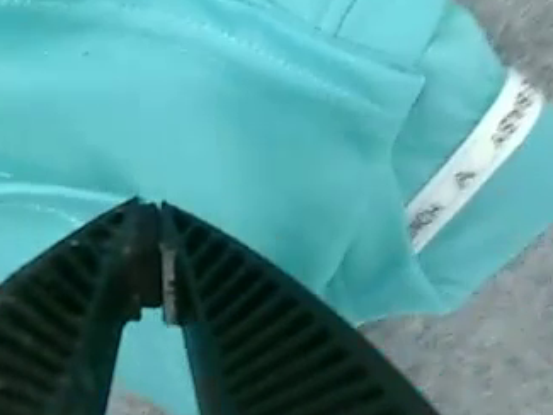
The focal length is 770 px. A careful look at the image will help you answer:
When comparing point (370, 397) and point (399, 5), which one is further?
point (399, 5)

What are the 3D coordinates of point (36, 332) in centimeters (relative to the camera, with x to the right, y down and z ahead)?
(-3.0, 1.6, 9.9)

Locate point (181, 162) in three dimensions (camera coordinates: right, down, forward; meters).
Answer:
(-0.022, -0.010, 0.179)

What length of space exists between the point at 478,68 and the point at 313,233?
2.09 inches

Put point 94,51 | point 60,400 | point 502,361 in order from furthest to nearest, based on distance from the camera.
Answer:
point 502,361 → point 94,51 → point 60,400

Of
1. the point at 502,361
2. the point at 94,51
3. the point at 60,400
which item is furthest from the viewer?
the point at 502,361

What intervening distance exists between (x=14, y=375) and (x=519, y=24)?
147 mm

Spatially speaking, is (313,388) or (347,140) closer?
(313,388)

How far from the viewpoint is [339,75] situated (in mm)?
174

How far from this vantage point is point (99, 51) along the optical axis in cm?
16.8

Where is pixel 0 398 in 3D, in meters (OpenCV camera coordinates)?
(-0.031, 0.022, 0.089)

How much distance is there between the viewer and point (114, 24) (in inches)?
6.55

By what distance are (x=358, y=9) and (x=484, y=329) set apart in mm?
109

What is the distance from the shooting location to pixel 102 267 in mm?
113

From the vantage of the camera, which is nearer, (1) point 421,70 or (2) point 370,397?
(2) point 370,397

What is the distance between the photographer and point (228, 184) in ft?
0.59

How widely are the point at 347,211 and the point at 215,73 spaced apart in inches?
1.79

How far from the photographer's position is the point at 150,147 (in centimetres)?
17.7

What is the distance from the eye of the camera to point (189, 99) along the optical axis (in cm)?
17.4

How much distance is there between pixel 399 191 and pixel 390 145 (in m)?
0.01

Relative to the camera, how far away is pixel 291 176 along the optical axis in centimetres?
18.3

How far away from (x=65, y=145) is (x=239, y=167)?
0.134ft

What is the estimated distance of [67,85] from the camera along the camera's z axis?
0.17 metres
